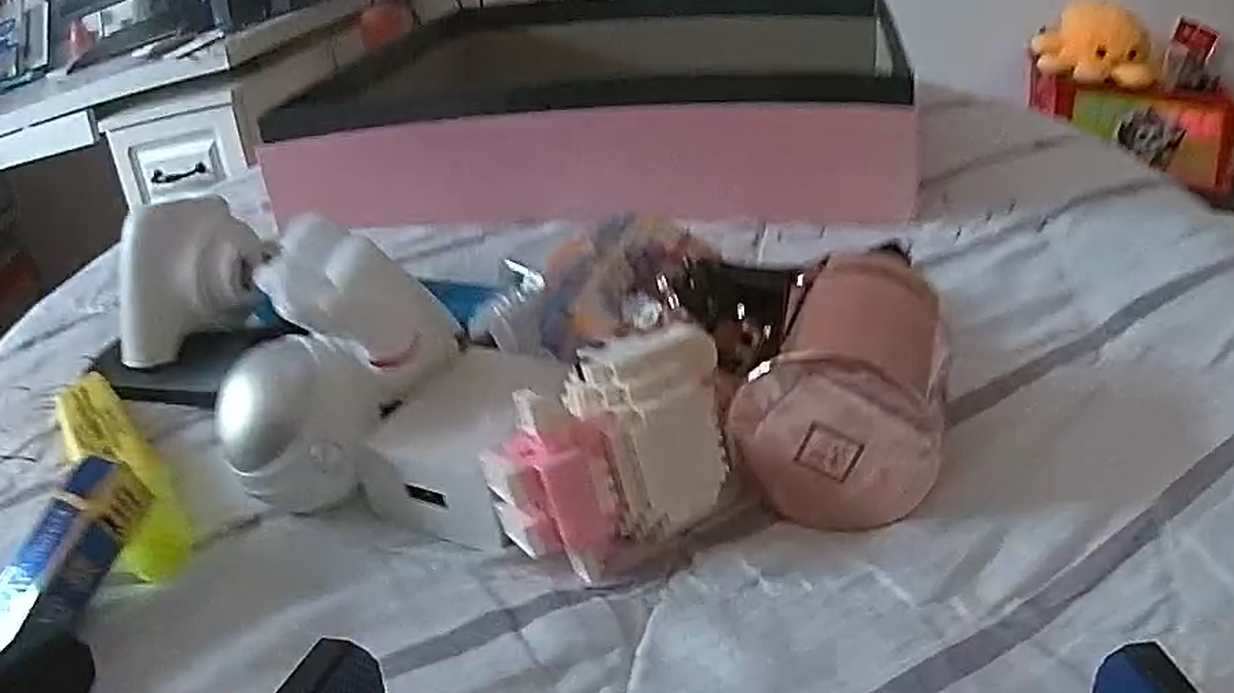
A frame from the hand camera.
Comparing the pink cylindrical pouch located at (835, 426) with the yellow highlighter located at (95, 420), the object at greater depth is the yellow highlighter.
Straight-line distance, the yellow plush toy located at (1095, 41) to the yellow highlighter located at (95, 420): 1265 mm.
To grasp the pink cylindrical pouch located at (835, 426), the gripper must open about 45 mm.
